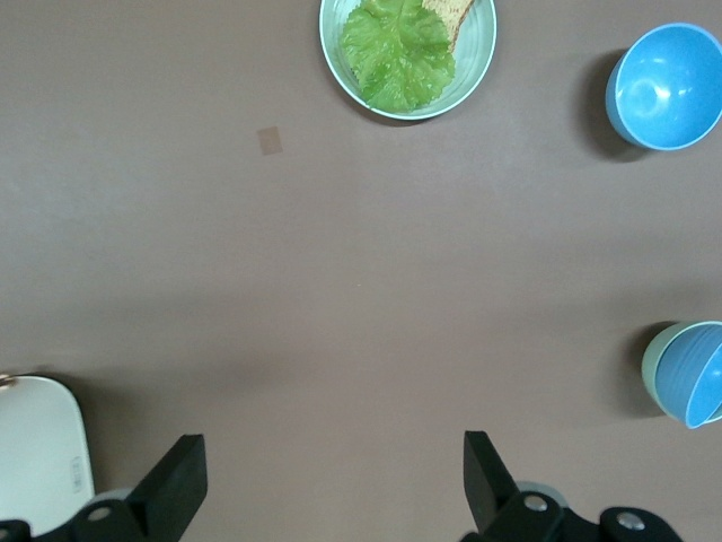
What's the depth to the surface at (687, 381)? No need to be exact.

Roughly 49 centimeters.

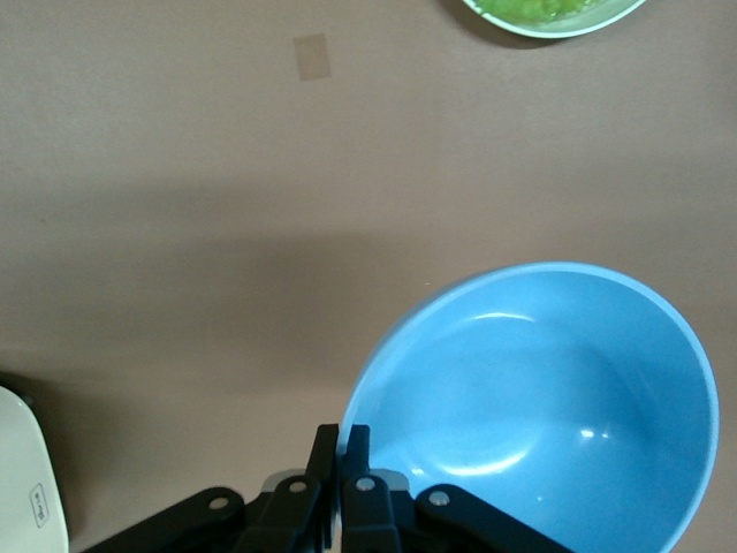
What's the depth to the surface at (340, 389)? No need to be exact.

Roughly 41 centimeters.

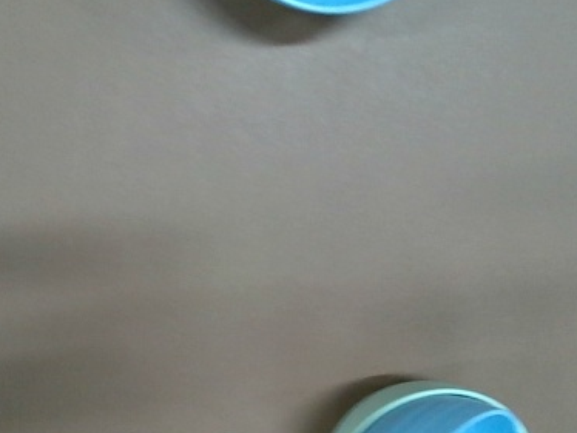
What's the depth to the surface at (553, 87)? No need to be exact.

Roughly 40 centimeters.

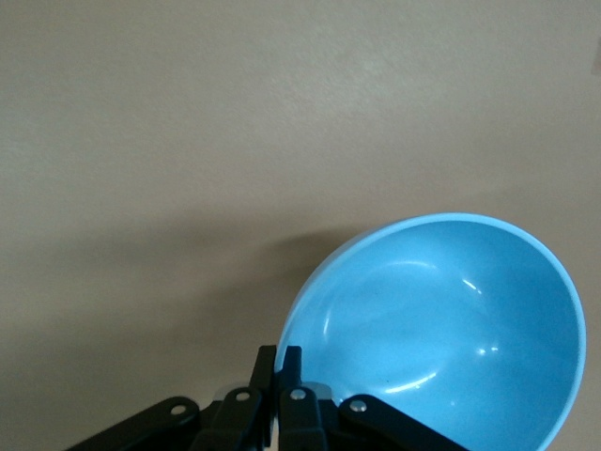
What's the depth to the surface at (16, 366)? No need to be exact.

Roughly 25 centimeters.

